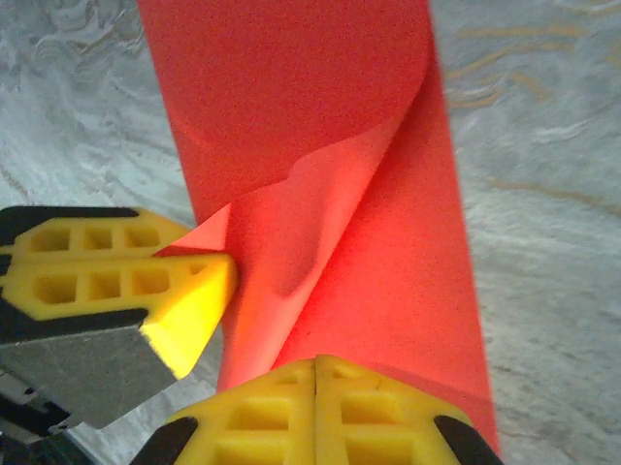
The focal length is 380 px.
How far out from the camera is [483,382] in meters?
0.092

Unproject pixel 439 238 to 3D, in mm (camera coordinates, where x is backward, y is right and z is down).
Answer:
(-91, 31, 1)

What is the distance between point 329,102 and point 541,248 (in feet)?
0.205

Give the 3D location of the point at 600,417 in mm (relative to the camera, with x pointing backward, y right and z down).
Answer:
(-79, 60, 39)

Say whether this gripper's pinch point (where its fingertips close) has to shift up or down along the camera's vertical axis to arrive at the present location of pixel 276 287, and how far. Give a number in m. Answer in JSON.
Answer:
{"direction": "up", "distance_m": 0.018}

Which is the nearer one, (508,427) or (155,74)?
(508,427)

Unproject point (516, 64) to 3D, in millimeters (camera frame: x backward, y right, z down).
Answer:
(-75, 41, -34)

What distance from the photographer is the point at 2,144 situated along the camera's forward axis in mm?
268

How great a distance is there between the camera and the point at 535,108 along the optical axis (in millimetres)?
75

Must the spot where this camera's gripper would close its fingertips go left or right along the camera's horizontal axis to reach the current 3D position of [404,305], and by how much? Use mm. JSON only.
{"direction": "right", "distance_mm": 23}

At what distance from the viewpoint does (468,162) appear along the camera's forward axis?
84 mm

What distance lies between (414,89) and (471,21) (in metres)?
0.017

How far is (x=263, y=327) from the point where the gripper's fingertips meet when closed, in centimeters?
3.6

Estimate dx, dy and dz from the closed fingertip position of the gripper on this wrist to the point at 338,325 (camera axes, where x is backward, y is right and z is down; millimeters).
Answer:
(-20, 7, -8)

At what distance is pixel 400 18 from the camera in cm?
8.6

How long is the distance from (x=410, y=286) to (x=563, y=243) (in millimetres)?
35

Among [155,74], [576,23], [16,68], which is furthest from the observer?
[16,68]

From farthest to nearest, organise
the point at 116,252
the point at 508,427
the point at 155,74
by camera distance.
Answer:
the point at 155,74 > the point at 116,252 > the point at 508,427

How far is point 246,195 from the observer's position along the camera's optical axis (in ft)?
0.414

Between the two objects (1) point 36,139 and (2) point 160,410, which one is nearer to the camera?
(2) point 160,410

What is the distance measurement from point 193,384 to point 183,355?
69mm

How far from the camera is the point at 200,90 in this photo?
0.432 ft

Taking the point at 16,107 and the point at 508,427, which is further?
the point at 16,107

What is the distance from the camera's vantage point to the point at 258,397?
0.071 m

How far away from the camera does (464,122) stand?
83 mm

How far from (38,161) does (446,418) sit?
0.268m

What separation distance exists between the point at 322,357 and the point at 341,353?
0.090 ft
